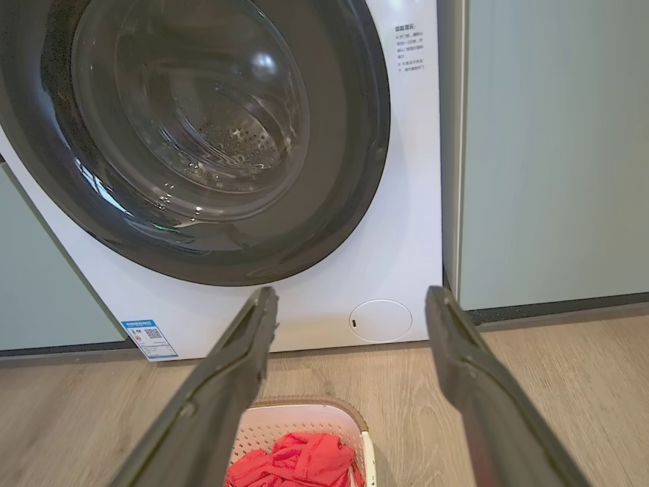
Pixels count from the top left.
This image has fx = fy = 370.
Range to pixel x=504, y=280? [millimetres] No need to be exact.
605 mm
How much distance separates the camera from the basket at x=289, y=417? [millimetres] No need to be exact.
502 mm
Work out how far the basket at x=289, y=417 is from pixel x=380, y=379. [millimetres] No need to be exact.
221 mm
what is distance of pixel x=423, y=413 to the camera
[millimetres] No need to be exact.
597 mm
